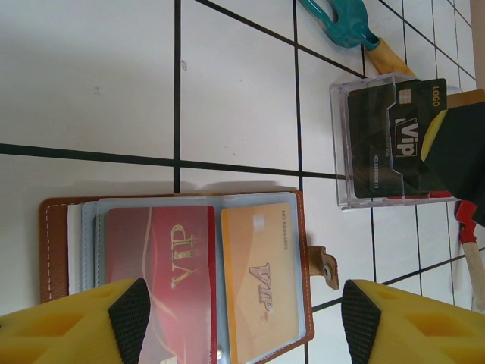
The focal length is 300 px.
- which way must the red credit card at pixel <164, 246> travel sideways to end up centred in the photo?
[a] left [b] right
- [b] right
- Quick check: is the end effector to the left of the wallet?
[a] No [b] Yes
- [b] Yes
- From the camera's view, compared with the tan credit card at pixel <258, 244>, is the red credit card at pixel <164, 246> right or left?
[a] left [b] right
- [a] left
